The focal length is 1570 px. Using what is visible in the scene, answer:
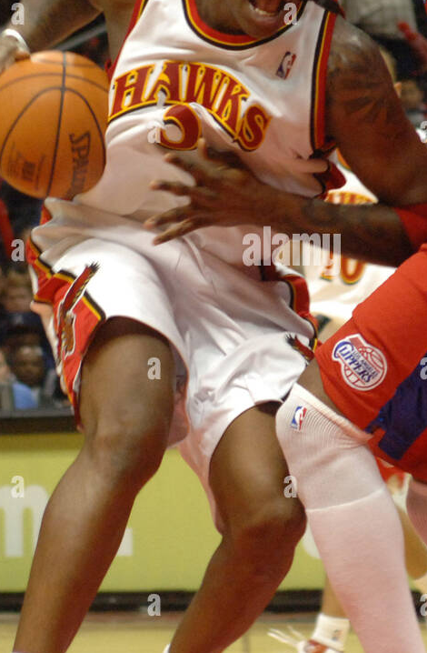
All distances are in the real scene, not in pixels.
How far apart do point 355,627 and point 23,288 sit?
7.65 metres

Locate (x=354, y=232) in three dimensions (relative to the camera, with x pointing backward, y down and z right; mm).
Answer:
(-3382, -204, 306)

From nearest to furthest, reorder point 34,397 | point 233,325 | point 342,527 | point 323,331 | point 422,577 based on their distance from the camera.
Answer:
point 342,527 < point 233,325 < point 422,577 < point 323,331 < point 34,397

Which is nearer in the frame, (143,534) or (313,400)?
(313,400)

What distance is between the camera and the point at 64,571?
3.13 meters

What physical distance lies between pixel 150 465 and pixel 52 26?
46.1 inches

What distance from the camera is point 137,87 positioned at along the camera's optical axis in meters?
3.65

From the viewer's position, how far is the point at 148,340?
341cm

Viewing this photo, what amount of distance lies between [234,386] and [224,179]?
0.50m

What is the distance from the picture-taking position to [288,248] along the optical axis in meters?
3.80

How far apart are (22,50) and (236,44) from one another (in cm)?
50

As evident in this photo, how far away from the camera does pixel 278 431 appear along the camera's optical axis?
10.3ft

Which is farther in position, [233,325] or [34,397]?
[34,397]

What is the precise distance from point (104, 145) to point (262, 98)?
38 centimetres

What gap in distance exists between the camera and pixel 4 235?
11682mm

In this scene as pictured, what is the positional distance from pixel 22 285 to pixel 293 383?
723cm

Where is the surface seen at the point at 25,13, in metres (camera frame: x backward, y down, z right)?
(-3.80, -0.76, -0.45)

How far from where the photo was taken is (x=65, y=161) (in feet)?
11.3

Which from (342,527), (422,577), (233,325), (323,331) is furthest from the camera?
(323,331)

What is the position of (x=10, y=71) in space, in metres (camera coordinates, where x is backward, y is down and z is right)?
(-3.56, -0.58, -0.46)

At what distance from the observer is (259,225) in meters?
3.40

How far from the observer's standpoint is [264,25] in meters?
3.50

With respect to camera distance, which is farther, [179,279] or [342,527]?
[179,279]
